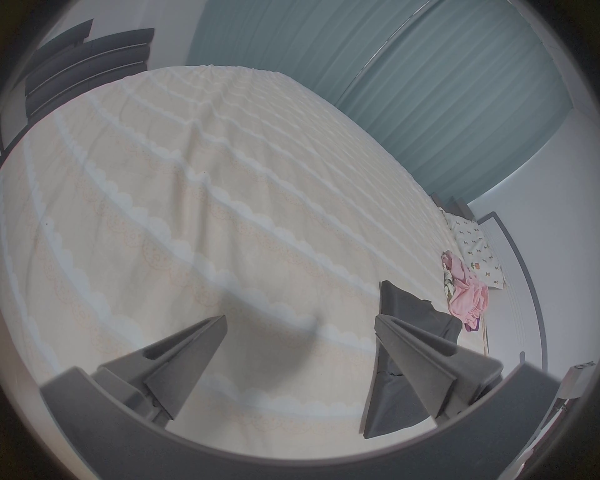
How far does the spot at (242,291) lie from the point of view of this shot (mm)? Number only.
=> 131
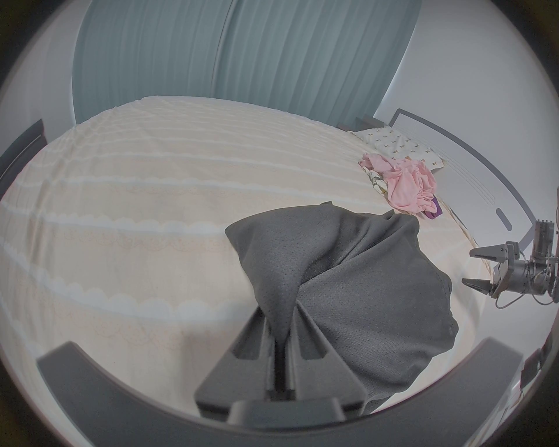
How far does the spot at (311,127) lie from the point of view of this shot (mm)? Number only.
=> 712
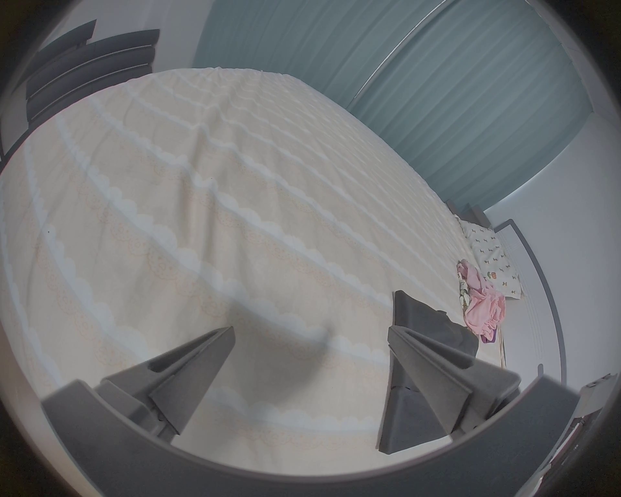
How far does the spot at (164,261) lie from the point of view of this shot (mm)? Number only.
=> 105
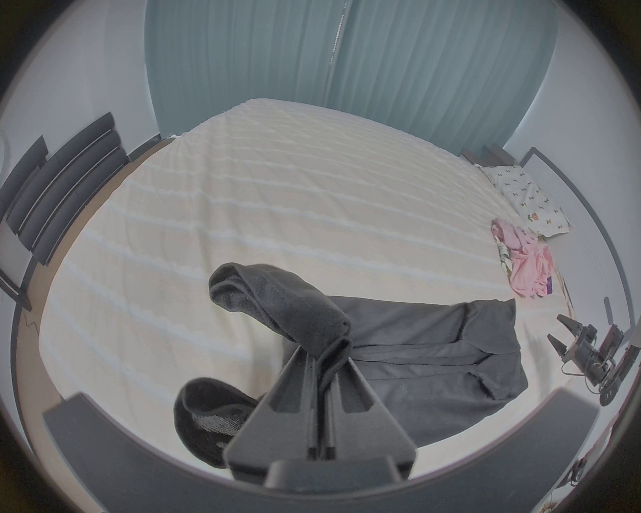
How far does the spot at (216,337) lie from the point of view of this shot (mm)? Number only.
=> 168
